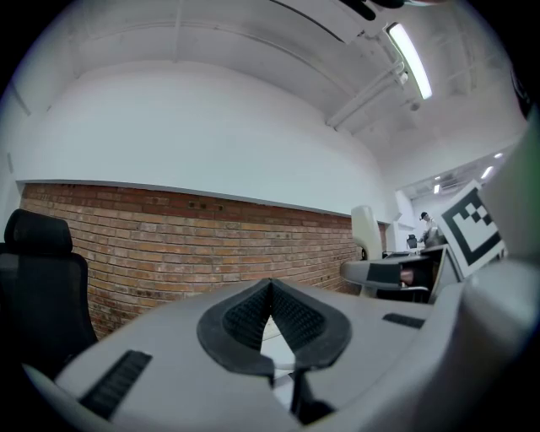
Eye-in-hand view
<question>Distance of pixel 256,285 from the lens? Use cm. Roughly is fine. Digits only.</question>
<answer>9</answer>
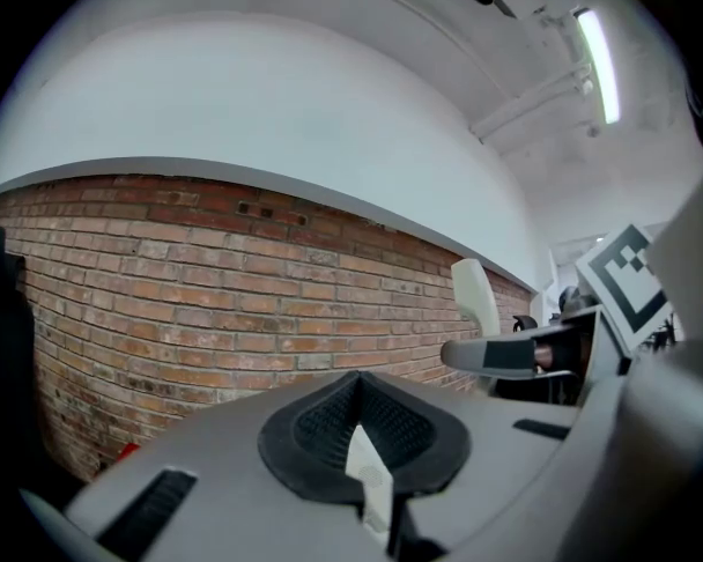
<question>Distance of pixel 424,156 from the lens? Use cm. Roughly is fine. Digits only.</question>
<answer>72</answer>
